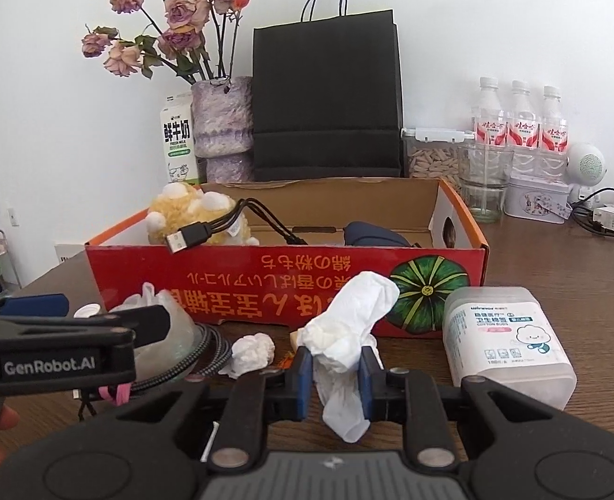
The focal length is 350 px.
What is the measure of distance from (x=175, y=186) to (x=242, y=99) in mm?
366

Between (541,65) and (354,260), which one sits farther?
(541,65)

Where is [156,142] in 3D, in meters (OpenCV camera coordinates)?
(-0.379, -0.271, 0.791)

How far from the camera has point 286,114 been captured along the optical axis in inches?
22.18

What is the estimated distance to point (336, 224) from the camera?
44.9 cm

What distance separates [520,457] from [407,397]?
0.035m

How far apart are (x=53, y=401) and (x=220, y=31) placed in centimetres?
58.5

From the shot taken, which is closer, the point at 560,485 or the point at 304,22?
the point at 560,485

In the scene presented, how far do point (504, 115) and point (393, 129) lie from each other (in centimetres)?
20.9

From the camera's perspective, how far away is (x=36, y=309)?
181mm

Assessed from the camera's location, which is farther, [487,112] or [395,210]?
[487,112]

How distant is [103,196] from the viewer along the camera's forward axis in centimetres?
91.8

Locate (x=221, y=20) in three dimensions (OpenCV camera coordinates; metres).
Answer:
(-0.160, -0.408, 0.513)

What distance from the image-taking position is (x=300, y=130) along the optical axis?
56.6cm

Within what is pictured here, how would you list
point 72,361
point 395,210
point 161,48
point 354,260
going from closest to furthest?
point 72,361 < point 354,260 < point 395,210 < point 161,48

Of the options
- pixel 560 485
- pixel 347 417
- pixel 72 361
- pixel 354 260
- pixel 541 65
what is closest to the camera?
pixel 560 485

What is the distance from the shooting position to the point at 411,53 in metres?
0.550

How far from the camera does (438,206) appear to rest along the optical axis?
38.4 centimetres

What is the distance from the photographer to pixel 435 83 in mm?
557

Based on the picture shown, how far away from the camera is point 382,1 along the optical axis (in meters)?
0.525

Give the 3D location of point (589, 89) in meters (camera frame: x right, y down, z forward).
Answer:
(0.521, -0.318, 0.448)

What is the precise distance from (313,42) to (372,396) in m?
0.568

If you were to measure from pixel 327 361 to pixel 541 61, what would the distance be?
0.667 metres
